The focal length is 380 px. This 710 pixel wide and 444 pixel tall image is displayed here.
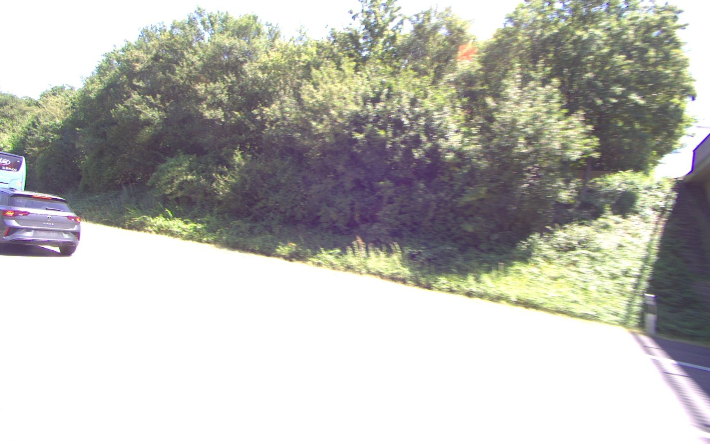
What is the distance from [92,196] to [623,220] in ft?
134

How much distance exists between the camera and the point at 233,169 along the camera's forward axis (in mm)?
25800

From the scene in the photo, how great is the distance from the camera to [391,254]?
1769 centimetres

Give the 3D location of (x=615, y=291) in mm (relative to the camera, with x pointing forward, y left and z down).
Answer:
(13049, -8981, 2292)

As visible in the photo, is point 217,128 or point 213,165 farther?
point 217,128

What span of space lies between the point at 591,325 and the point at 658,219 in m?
11.6

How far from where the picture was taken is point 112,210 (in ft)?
96.9

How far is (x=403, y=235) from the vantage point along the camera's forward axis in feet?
62.1

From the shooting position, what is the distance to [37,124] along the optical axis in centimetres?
4264

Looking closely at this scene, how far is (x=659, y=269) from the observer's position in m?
14.1

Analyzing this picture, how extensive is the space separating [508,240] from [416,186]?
5.01 meters

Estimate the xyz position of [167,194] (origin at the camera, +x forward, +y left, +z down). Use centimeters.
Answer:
(2599, 1276, -180)

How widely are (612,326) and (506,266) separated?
5.12 m

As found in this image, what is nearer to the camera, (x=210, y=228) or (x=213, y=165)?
(x=210, y=228)

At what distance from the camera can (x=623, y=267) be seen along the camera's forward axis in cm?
1404

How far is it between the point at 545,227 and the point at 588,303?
6002 mm

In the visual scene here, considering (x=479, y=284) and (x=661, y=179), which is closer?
(x=479, y=284)

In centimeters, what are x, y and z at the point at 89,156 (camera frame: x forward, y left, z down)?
(3578, 2470, -586)

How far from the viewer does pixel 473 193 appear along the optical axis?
54.3ft

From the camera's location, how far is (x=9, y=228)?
8709 millimetres

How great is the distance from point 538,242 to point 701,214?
8712 mm

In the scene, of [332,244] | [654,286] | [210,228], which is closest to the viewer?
[654,286]

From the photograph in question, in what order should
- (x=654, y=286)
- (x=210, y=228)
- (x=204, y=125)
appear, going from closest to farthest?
(x=654, y=286) → (x=210, y=228) → (x=204, y=125)
